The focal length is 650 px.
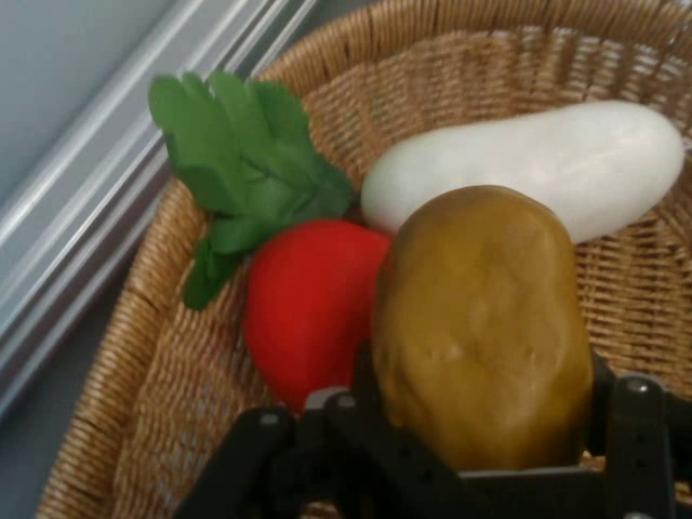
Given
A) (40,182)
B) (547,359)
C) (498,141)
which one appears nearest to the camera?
(547,359)

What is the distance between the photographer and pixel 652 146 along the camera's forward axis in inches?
10.08

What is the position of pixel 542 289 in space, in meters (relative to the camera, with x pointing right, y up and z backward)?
(0.043, -0.007, -0.144)

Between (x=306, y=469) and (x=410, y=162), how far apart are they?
0.159m

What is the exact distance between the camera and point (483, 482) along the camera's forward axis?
0.110m

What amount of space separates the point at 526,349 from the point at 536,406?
1.2cm

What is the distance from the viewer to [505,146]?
0.850ft

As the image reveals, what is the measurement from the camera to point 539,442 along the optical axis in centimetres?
13.2

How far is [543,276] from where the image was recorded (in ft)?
0.479

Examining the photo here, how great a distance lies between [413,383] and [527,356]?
0.079 feet

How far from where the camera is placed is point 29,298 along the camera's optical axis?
0.294 m

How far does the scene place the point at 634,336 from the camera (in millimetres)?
268

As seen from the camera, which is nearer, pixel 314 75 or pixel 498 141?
pixel 498 141

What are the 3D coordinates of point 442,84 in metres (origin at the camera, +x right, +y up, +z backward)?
(0.047, 0.086, -0.324)

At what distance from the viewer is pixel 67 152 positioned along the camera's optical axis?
319mm

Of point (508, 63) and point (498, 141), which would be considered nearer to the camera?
point (498, 141)

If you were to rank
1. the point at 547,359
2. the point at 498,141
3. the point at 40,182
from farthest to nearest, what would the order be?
the point at 40,182
the point at 498,141
the point at 547,359

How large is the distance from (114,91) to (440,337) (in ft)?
0.845

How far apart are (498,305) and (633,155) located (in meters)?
0.145

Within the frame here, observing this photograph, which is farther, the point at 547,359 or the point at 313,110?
the point at 313,110

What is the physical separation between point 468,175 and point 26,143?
0.707ft

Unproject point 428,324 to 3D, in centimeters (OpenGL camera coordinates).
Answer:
(1.8, -1.5, -14.3)

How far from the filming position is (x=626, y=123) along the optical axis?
257mm
